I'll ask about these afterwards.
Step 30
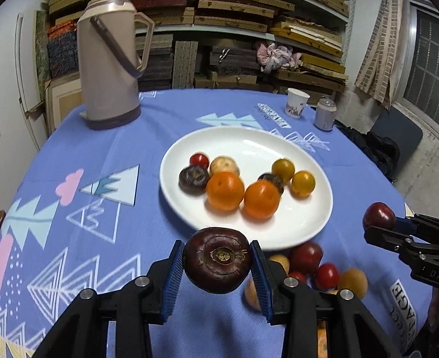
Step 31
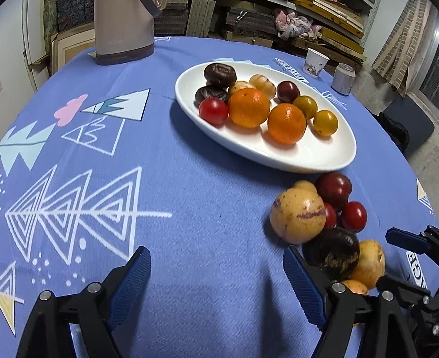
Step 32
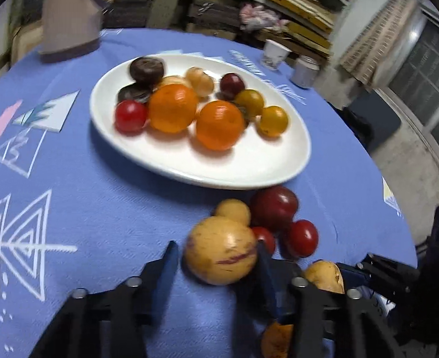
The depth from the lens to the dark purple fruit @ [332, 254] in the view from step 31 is 120 millimeters.
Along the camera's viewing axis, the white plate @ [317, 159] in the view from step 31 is 217 millimeters out.
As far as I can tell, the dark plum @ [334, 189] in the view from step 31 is 158 millimeters from the camera.
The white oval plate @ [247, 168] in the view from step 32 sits 189 millimeters from the camera.
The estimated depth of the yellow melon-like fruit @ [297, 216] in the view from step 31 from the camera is 126 millimeters.
